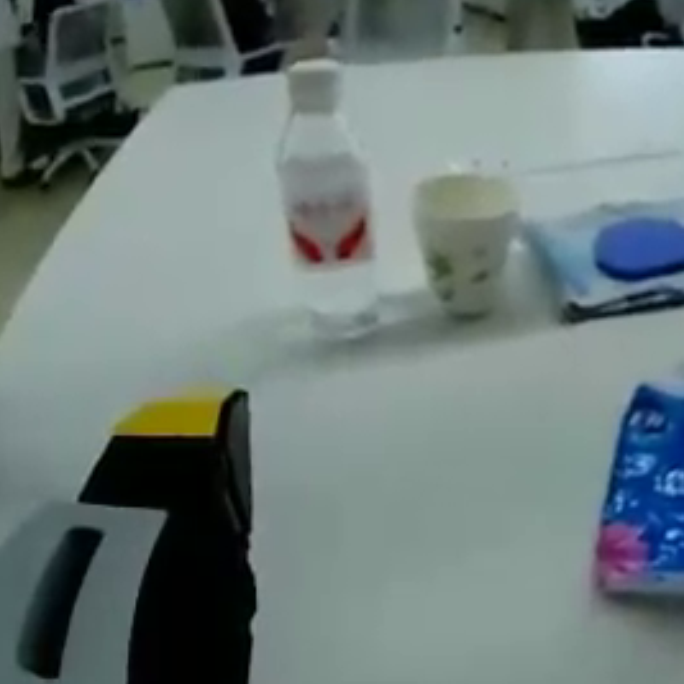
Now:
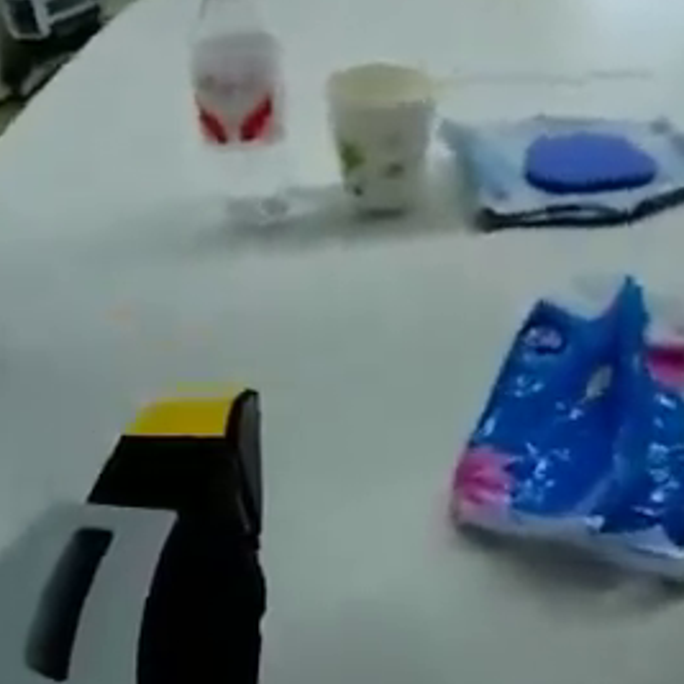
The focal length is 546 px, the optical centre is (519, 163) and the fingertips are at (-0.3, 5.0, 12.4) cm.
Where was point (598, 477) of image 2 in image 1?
out of view
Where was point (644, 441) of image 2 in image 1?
out of view
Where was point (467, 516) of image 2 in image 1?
[614, 583]
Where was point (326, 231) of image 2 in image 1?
[418, 338]
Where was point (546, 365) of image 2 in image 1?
[654, 443]
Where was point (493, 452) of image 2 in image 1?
[626, 526]
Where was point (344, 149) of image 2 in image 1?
[434, 259]
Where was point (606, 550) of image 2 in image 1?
out of view
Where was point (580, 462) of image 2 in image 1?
out of view
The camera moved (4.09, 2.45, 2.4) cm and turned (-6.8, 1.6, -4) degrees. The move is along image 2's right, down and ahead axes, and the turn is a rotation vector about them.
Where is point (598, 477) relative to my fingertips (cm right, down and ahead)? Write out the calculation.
In image 1: out of view, so can't triangulate
Depth by eye ≈ 18.3 cm
Right of the camera ≈ 3.0 cm
Down from the camera ≈ 12.1 cm
From the fingertips = (right, down, depth) − fingertips = (3.0, 12.1, 18.3) − (-0.3, 5.0, 12.4) = (3.3, 7.1, 5.9) cm
Would closing now pinch that exact spot? no
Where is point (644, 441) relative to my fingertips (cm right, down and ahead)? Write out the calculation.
In image 1: out of view, so can't triangulate
Depth by eye ≈ 19.5 cm
Right of the camera ≈ 5.0 cm
Down from the camera ≈ 11.2 cm
From the fingertips = (right, down, depth) − fingertips = (5.0, 11.2, 19.5) − (-0.3, 5.0, 12.4) = (5.3, 6.2, 7.1) cm
Would closing now pinch that exact spot? no
